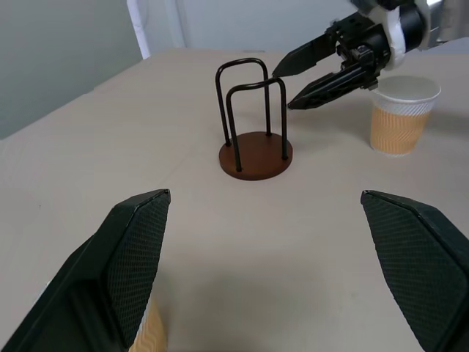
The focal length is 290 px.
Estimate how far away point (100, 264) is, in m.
0.060
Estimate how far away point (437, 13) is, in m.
0.258
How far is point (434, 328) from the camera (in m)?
0.067
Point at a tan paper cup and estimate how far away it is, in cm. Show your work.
Pixel: (404, 99)
Endpoints: (374, 102), (425, 125)
Apparent span = sqrt((425 - 374)**2 + (125 - 102)**2) = 56 px
True span ~ 6.6 cm
Depth = focal length * true span / apparent span = 290 * 6.6 / 56 = 34.2 cm
